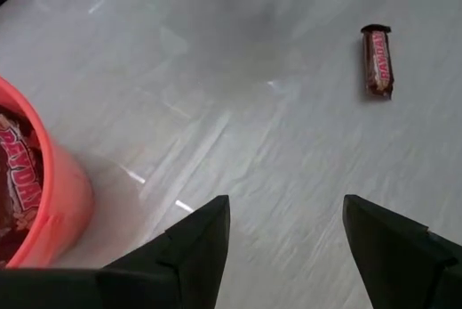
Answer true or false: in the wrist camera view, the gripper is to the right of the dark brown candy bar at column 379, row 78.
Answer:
false
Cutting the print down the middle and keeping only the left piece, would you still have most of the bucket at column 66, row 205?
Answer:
yes
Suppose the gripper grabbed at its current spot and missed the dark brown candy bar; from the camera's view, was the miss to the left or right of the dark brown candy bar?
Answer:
left
